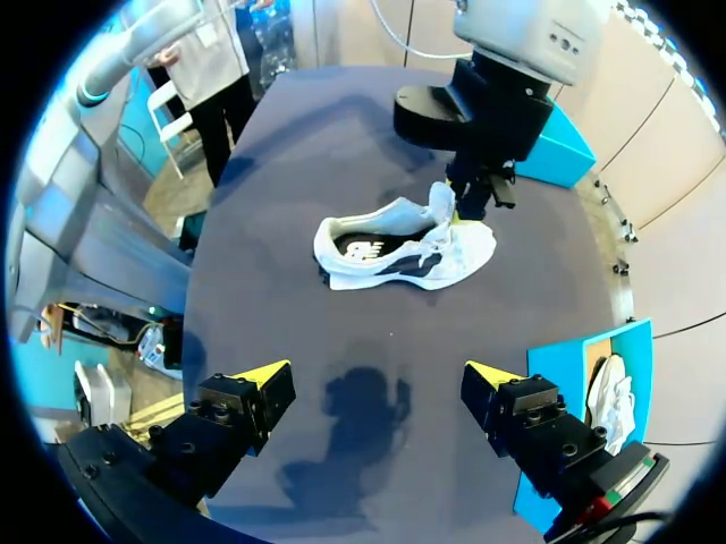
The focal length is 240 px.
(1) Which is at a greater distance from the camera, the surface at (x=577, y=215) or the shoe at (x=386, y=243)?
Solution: In this photo, of the surface at (x=577, y=215) and the shoe at (x=386, y=243), the more distant one is the surface at (x=577, y=215).
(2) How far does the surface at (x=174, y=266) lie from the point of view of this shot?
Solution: The surface at (x=174, y=266) lies at roughly 57.1cm from the camera.
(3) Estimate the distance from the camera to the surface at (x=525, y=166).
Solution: The surface at (x=525, y=166) lies at roughly 44.5cm from the camera.
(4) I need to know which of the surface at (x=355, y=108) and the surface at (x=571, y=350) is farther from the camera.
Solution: Between the surface at (x=355, y=108) and the surface at (x=571, y=350), the object deeper in the scene is the surface at (x=355, y=108).
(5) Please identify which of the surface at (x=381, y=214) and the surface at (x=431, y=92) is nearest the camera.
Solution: Between the surface at (x=431, y=92) and the surface at (x=381, y=214), the nearer to the camera turns out to be the surface at (x=431, y=92).
